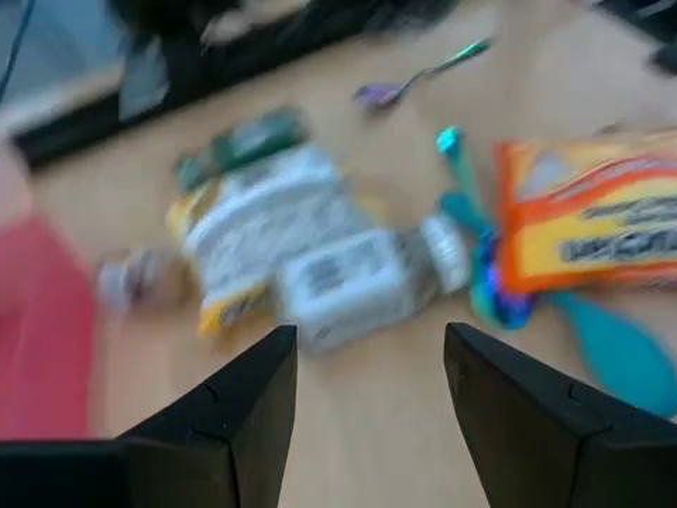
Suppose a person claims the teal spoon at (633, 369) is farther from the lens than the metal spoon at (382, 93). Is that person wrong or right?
Wrong.
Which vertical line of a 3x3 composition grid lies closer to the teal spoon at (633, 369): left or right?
Right.
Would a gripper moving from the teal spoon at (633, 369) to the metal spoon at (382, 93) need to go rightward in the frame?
No.
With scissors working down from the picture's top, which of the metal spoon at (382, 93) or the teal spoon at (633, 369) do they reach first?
The metal spoon.
